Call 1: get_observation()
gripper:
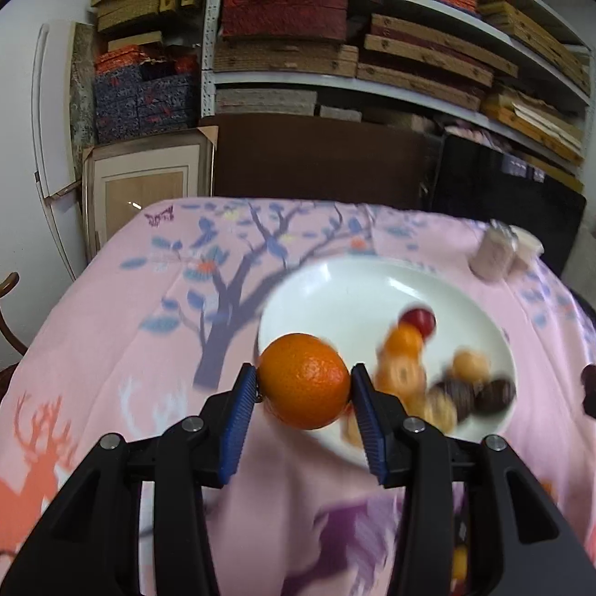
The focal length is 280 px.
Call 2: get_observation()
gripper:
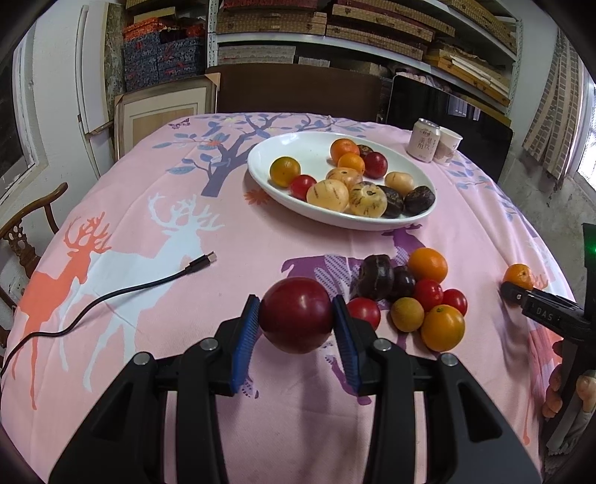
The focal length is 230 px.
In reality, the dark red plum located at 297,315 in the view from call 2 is 36 millimetres wide.
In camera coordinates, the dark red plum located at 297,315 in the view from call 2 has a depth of 101 millimetres.
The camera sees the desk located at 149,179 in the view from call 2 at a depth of 273 millimetres.
